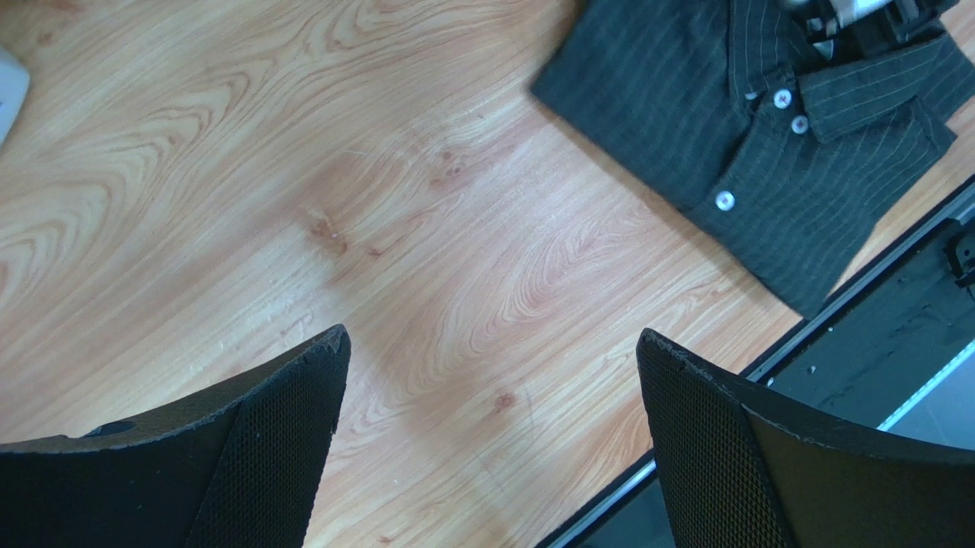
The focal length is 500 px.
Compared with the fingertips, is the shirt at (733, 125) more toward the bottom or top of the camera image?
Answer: top
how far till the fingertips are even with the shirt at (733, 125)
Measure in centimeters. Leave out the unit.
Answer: 22.7
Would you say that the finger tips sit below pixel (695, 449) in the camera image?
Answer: no
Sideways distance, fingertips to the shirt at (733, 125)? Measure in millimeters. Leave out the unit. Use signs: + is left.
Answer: -168
